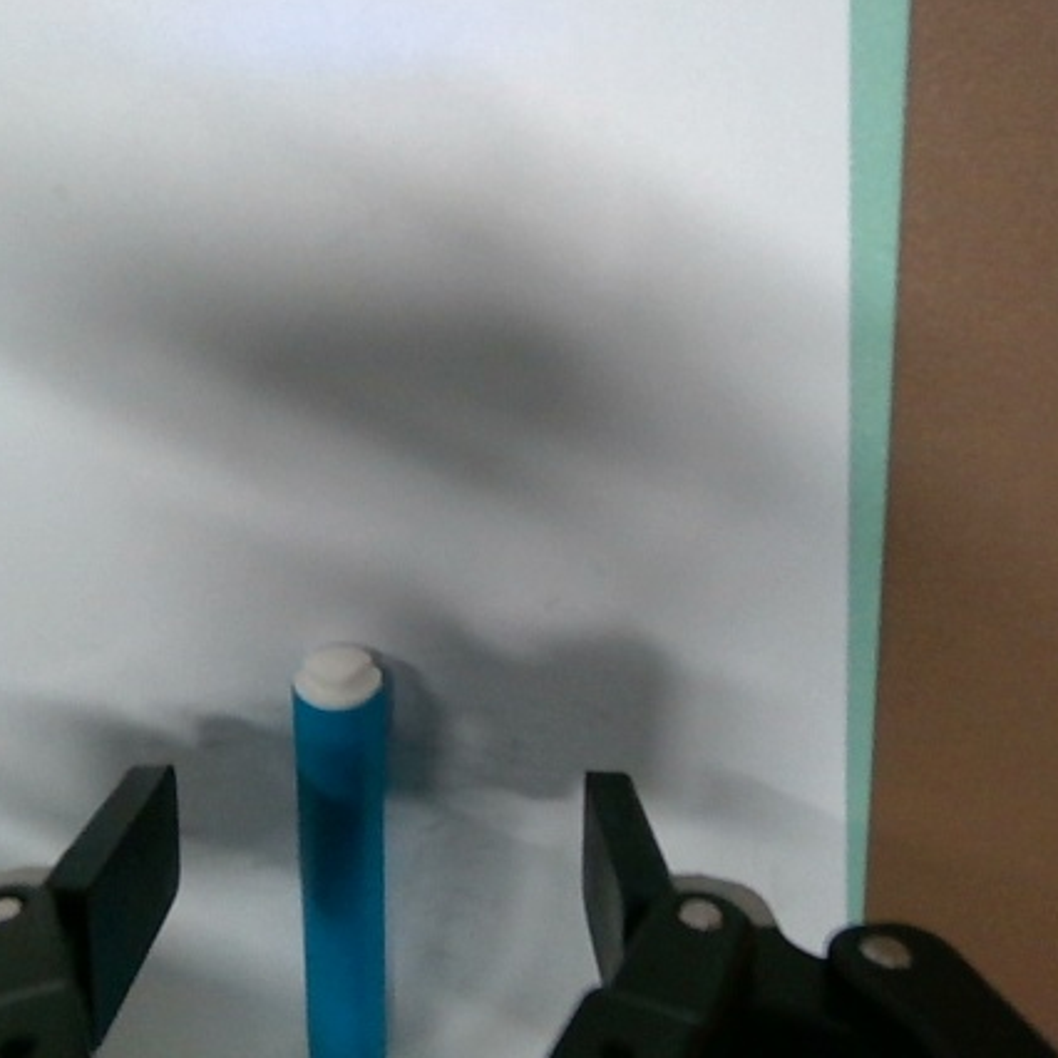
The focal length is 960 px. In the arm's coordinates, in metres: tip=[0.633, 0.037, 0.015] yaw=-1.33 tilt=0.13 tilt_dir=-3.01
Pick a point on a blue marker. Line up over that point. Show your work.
Blue marker: pixel (339, 860)
Spot straight below the gripper: (389, 792)
Offset right in the image ≈ -0.010 m
Offset up in the image ≈ -0.012 m
Image right, in the arm's axes = (cos(yaw), sin(yaw)) = (cos(-1.33), sin(-1.33)) = (0.238, -0.971)
Image up, in the arm's axes = (-sin(yaw), cos(yaw)) = (0.971, 0.238)
Move = offset right · image right + offset up · image up = -0.010 · (0.238, -0.971) + (-0.012) · (0.971, 0.238) = (-0.014, 0.007) m
New position = tip + move = (0.633, 0.037) + (-0.014, 0.007) = (0.619, 0.044) m
Distance to move = √((-0.014)² + 0.007²) = 0.016 m
Lined up before moving (within 0.02 m)? 0.016 < 0.02, so yes
